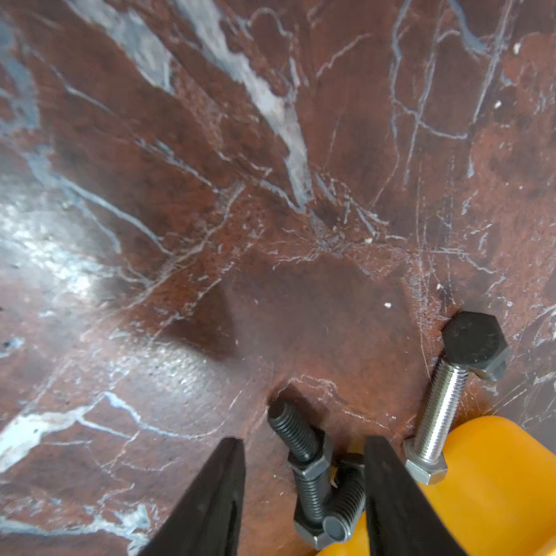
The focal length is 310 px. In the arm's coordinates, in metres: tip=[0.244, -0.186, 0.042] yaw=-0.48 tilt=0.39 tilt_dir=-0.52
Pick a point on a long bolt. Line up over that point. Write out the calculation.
Long bolt: pixel (451, 375)
Going straight down, the gripper lands at: (272, 378)
Gap right in the image ~ 0.084 m
Gap up in the image ~ -0.018 m
Image right, in the arm's axes = (cos(yaw), sin(yaw)) = (cos(-0.48), sin(-0.48)) = (0.887, -0.462)
Image up, in the arm's axes = (-sin(yaw), cos(yaw)) = (0.462, 0.887)
Move = gap right * image right + gap up * image up = 0.084 * (0.887, -0.462) + (-0.018) * (0.462, 0.887) = (0.066, -0.055) m
Target = tip + move = (0.244, -0.186) + (0.066, -0.055) = (0.310, -0.241) m
Distance to move = sqrt(0.066**2 + (-0.055)**2) = 0.086 m
Already lined up (within 0.02 m)? 0.086 >= 0.02, so no
